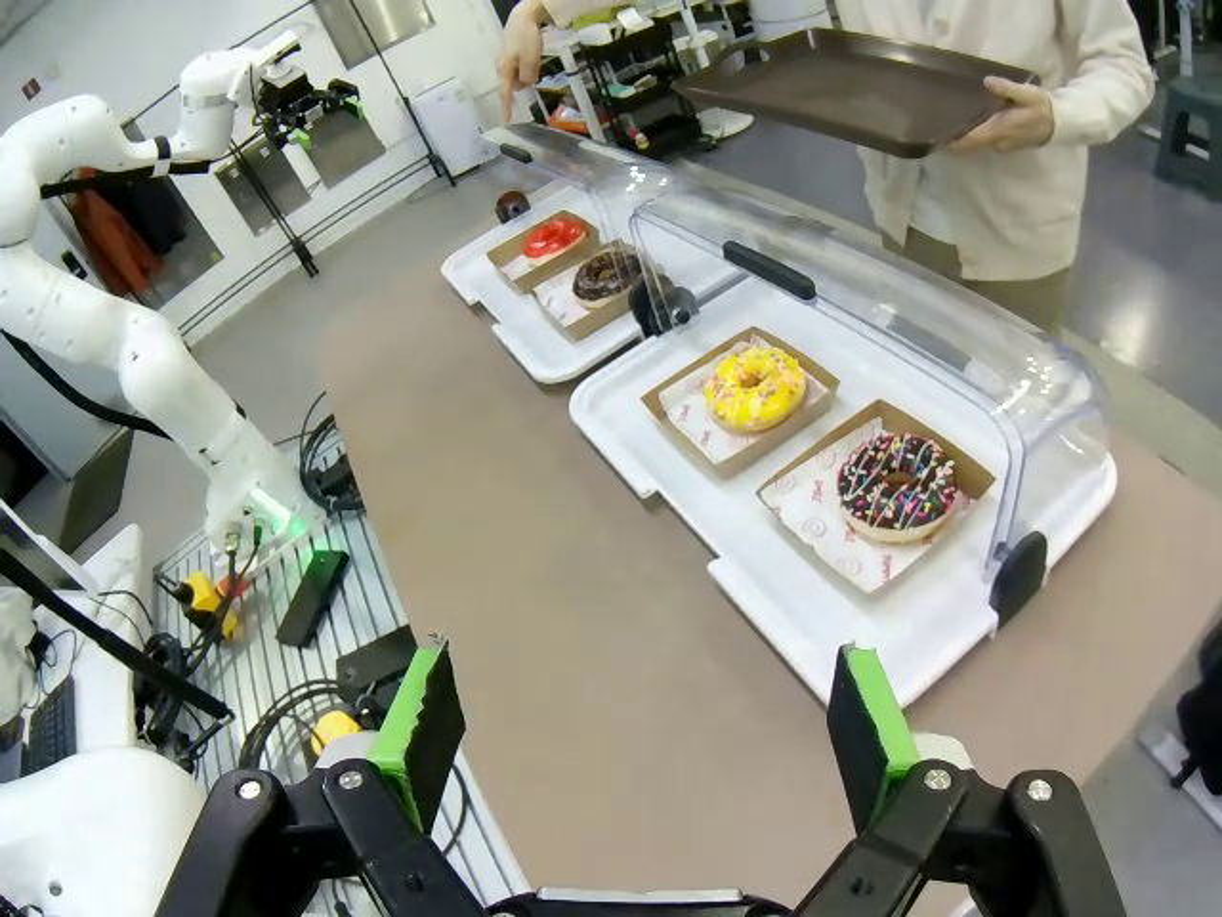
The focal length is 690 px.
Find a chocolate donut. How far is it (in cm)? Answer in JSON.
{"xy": [898, 488], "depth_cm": 48.9}
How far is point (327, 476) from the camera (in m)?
1.024
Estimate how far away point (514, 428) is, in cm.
75.4
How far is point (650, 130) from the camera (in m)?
2.928
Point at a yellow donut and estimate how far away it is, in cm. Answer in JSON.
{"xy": [757, 386], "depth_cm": 61.8}
